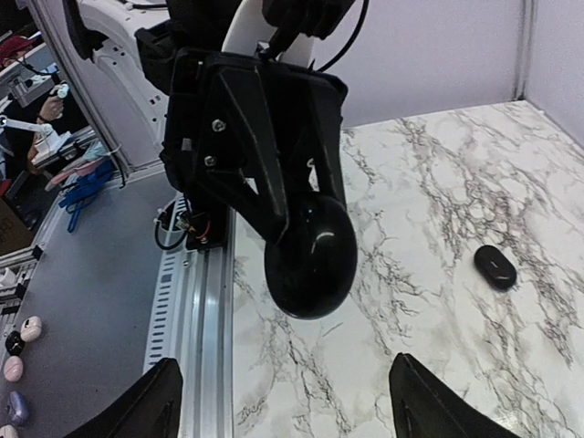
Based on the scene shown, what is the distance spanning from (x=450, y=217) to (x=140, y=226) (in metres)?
0.53

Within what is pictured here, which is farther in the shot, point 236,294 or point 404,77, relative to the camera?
point 404,77

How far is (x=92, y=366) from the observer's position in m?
0.37

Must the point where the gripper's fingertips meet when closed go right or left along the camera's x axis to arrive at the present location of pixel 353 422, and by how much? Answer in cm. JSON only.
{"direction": "right", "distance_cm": 6.8}

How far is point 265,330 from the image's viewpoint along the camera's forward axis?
36.1 centimetres

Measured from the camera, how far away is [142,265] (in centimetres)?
48.5

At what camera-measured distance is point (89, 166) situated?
0.75 meters

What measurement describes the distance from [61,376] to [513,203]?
74.7 centimetres

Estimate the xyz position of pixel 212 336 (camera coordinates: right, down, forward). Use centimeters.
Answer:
(-9.1, 15.0, 37.1)

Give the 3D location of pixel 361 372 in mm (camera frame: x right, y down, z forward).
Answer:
(82, 165, 299)

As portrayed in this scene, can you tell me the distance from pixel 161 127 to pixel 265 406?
1.262 feet

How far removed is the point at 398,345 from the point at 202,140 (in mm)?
291

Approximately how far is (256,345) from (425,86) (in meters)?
0.64

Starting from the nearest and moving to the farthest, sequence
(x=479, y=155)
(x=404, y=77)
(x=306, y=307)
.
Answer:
(x=306, y=307), (x=479, y=155), (x=404, y=77)

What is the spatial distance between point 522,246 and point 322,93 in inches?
14.80

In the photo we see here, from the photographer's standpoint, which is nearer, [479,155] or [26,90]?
[479,155]

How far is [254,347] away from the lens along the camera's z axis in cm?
34.8

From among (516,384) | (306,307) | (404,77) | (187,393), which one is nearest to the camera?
(306,307)

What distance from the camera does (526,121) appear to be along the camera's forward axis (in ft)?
1.70

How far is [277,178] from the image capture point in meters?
0.12

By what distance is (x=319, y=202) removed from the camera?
0.11 m

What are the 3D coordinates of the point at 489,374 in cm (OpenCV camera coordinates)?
(21.7, 16.7, 25.5)

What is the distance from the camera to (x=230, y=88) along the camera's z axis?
0.13 m

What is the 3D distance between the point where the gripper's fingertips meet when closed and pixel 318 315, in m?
0.03

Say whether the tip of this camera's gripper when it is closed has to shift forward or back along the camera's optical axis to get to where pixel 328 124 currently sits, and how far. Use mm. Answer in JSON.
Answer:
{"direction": "forward", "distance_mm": 46}

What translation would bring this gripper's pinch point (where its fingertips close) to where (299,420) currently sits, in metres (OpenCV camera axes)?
(0.015, 0.157, 0.184)

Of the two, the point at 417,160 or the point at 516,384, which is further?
the point at 417,160
